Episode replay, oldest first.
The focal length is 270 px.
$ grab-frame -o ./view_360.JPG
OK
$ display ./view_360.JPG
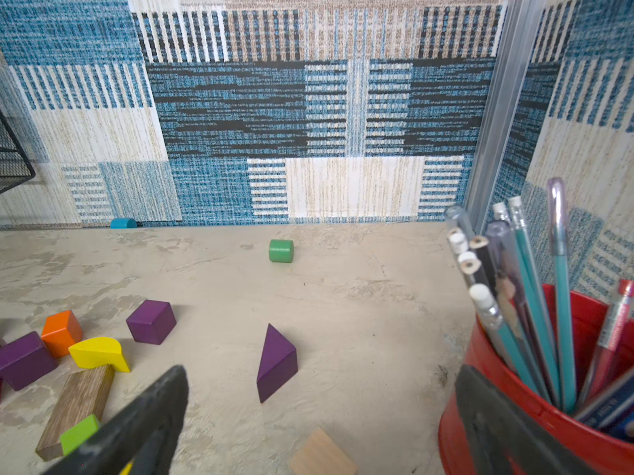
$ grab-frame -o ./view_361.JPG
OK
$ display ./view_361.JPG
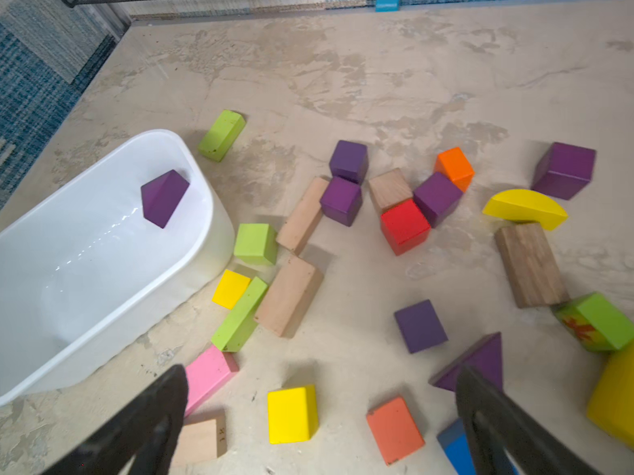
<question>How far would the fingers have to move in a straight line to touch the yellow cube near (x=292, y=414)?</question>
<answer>about 4.9 in</answer>
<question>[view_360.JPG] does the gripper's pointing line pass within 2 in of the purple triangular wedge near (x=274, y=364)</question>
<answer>no</answer>
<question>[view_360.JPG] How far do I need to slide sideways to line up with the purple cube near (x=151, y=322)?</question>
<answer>6.7 in to the left</answer>
